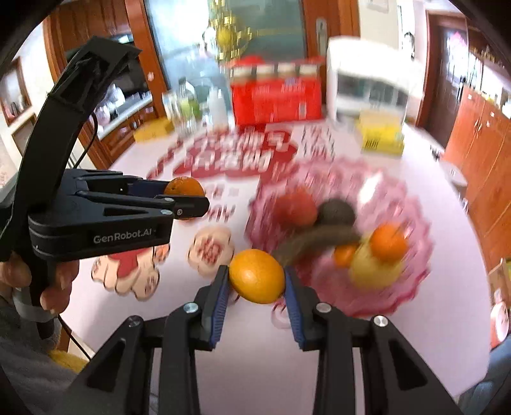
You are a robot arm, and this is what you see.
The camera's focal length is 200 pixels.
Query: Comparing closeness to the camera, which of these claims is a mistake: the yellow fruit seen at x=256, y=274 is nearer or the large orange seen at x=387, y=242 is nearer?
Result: The large orange is nearer.
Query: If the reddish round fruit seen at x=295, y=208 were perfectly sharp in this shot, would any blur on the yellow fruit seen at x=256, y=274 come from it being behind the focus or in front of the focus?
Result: In front of the focus.
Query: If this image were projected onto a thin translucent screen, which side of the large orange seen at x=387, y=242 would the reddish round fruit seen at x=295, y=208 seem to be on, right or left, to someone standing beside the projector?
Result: Left.
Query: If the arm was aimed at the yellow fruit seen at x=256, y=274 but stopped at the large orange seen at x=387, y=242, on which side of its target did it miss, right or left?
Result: Right.
